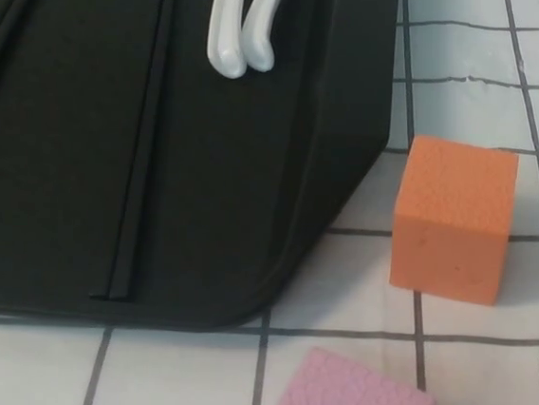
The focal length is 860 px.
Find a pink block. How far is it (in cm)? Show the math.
Pixel: (343, 401)
Endpoints: (283, 393), (427, 393)
Span in the image = 427 - 283 = 144 px
Physical span: about 3.8 cm
Distance = focal length * physical span / span in the image = 860 * 3.8 / 144 = 22.7 cm
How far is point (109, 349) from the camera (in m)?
0.273
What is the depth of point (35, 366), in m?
0.270
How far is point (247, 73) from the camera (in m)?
0.369
